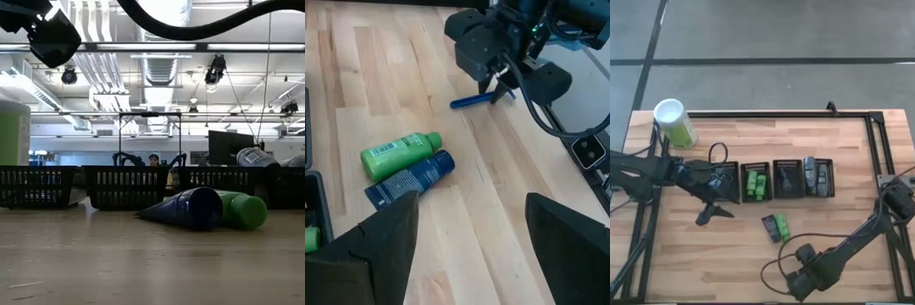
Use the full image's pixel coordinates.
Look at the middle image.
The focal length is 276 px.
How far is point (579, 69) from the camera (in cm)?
190.5
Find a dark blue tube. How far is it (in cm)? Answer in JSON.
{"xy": [412, 176], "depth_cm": 31.6}
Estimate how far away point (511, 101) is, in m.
0.463
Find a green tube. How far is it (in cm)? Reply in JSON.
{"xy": [400, 153], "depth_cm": 31.9}
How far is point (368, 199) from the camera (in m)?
0.307
